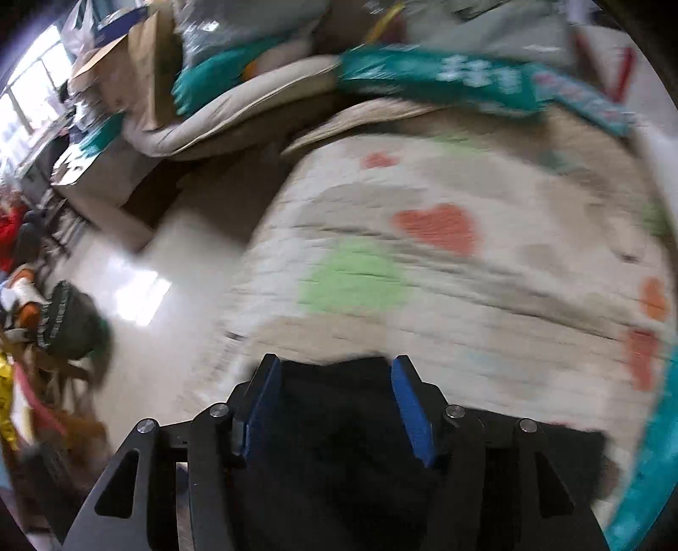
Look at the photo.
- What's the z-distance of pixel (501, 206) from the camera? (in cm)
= 24.5
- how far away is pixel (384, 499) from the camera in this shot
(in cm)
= 14.8
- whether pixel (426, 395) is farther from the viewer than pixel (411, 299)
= No
